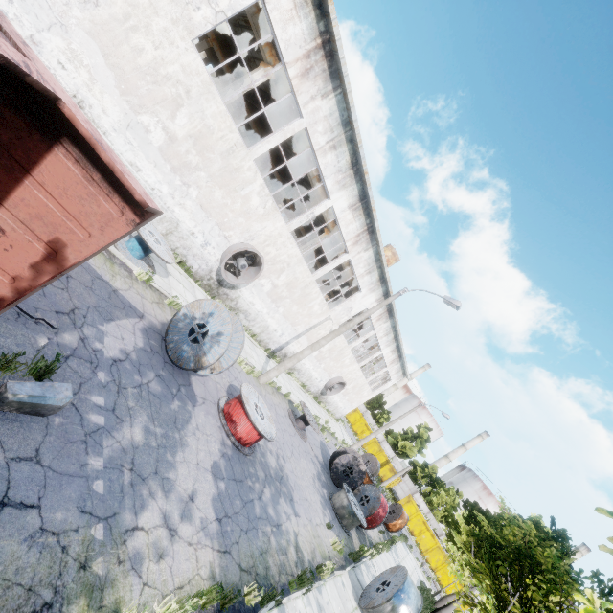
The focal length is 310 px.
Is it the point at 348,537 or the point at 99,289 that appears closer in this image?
the point at 99,289

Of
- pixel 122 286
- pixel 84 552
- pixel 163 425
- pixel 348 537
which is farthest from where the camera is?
pixel 348 537

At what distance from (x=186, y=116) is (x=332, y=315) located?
15.0m

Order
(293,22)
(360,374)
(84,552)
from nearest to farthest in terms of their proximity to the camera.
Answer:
(84,552)
(293,22)
(360,374)

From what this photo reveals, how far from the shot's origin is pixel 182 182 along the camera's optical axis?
12141mm

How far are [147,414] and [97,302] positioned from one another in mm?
2850

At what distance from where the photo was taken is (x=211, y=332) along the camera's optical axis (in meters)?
8.54

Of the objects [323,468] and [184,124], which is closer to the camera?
[184,124]

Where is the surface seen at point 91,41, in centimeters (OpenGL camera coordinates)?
(-611, 752, -870)

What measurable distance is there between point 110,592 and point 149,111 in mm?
12312

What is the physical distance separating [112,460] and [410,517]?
46336 millimetres

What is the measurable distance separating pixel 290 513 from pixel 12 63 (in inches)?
461

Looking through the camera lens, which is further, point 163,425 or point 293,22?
point 293,22

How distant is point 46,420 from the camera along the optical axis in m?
4.38

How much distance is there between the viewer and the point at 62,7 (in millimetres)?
8094

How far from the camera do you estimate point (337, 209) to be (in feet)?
53.1

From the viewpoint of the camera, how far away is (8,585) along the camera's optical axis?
10.0 feet

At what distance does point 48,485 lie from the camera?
3.91m

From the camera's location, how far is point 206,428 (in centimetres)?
827

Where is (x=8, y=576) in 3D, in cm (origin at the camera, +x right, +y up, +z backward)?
(-301, -272, -310)

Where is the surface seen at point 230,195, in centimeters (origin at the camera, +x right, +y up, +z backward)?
(-331, 480, -1330)

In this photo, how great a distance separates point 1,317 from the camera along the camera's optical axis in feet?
15.2

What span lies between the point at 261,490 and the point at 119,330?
20.1ft
